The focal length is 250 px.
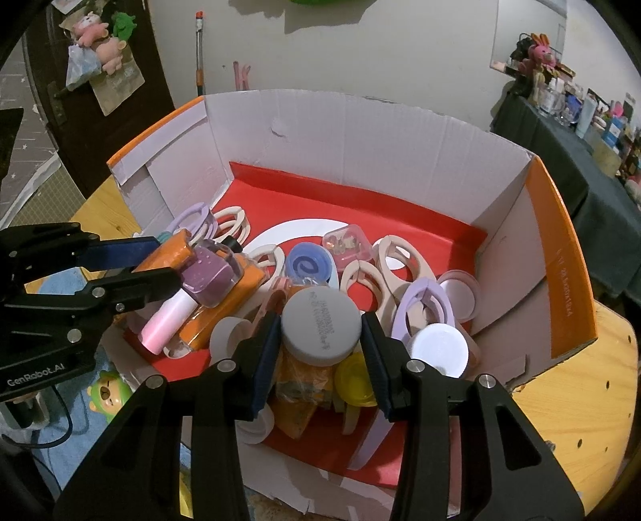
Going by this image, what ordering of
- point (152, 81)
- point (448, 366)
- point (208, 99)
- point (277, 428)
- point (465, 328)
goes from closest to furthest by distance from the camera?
1. point (448, 366)
2. point (277, 428)
3. point (465, 328)
4. point (208, 99)
5. point (152, 81)

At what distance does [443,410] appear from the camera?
0.054m

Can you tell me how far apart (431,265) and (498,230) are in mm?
66

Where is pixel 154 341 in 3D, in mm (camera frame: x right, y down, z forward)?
(-92, 48, 110)

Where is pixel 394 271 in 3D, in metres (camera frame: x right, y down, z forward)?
(0.060, 0.013, 0.188)

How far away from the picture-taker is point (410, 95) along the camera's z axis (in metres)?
0.803

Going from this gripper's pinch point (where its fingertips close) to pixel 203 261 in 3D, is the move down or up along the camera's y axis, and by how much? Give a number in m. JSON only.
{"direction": "up", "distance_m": 0.033}

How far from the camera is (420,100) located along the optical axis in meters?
0.802

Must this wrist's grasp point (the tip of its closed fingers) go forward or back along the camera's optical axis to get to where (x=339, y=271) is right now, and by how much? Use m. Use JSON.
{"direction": "forward", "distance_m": 0.045}

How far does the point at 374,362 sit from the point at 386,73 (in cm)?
105.3

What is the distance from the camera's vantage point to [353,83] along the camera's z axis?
0.854 m

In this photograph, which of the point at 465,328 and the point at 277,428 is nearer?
the point at 277,428

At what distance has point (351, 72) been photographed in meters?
0.814

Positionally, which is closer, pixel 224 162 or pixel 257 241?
pixel 257 241

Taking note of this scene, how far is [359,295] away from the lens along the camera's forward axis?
177 mm

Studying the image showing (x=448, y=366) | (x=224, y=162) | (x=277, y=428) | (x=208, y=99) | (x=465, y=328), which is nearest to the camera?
(x=448, y=366)

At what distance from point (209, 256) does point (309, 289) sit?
2.47 inches

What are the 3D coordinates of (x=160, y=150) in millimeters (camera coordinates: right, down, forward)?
(-131, -87, 161)

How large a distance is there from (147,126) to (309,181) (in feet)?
5.160

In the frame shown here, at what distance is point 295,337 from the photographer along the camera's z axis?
108mm

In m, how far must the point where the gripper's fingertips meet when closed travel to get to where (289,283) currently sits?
0.033

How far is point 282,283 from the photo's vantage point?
148 millimetres

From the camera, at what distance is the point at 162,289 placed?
11.2 centimetres

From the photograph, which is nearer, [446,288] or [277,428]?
[277,428]

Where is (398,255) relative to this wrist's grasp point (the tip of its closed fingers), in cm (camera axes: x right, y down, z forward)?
(6.2, -3.6, 6.0)

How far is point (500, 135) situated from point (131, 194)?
41.34 inches

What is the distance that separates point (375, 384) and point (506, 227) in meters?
0.152
